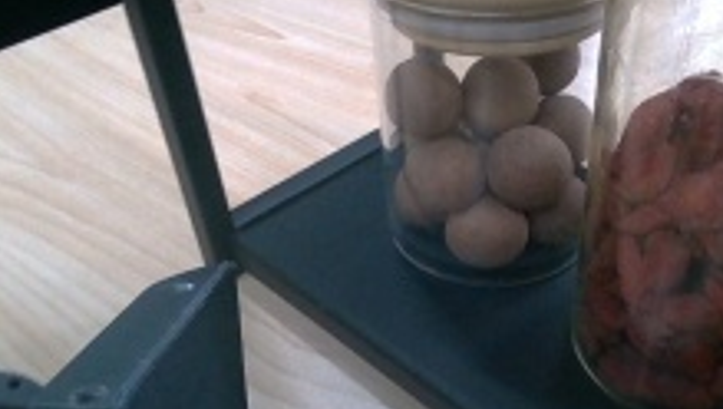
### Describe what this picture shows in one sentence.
Two clear containers, one holding round brown balls and the other wrinkled reddish items, stand on a dark shelf above a light wood-grain surface.

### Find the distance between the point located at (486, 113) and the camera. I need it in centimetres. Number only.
21.8

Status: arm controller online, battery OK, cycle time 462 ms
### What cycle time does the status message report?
The reported cycle time is 462 ms.

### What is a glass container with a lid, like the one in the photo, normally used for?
It is normally used for storing food or small items and keeping them covered.

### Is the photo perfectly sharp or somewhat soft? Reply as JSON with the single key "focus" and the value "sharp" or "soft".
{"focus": "soft"}

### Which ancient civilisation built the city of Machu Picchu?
Machu Picchu was built by the Inca civilisation.

